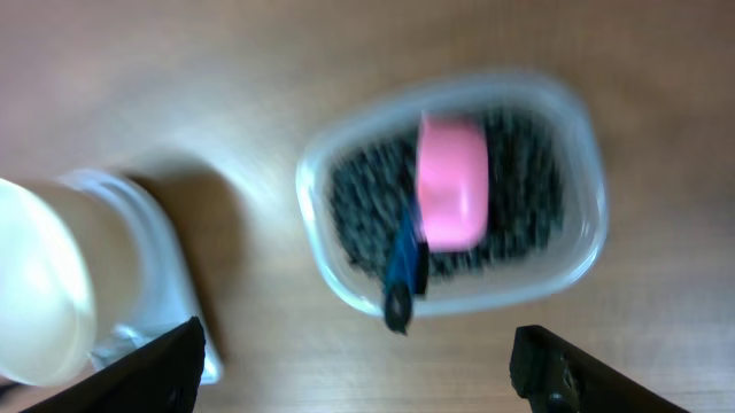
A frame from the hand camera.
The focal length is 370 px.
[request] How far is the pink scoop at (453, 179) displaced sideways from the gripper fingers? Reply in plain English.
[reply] It's 2 inches right.
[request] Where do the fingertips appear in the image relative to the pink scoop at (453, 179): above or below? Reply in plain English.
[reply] In the image, the fingertips are below the pink scoop at (453, 179).
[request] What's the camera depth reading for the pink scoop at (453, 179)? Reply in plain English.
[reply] About 7 inches from the camera.
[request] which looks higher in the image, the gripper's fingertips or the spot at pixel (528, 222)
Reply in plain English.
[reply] The spot at pixel (528, 222) is higher in the image.
